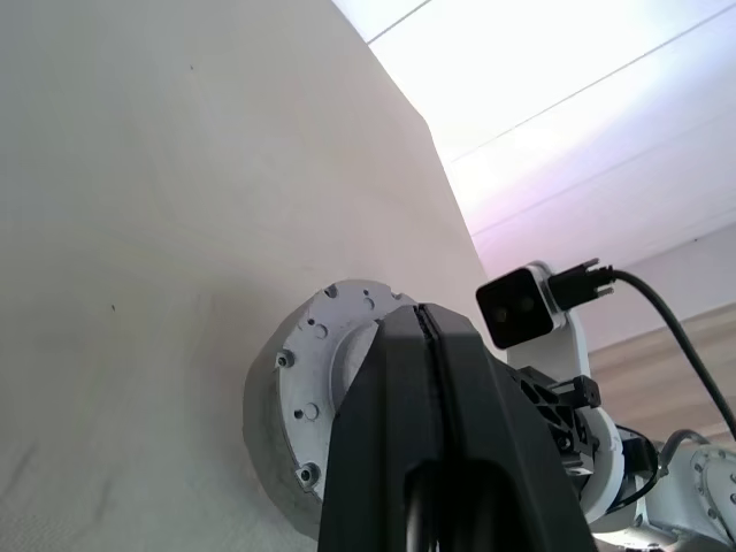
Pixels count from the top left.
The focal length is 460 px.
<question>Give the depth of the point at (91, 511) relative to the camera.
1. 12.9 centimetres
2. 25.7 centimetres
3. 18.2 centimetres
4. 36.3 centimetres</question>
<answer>1</answer>
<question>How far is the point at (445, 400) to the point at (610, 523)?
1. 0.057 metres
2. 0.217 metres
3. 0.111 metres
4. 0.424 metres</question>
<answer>2</answer>
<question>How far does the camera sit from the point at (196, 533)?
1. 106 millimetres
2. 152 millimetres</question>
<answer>2</answer>
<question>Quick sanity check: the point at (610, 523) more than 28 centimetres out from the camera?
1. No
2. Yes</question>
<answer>1</answer>
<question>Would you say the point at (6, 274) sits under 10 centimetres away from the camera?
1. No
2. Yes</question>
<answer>1</answer>
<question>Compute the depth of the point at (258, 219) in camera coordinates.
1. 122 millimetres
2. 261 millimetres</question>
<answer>2</answer>
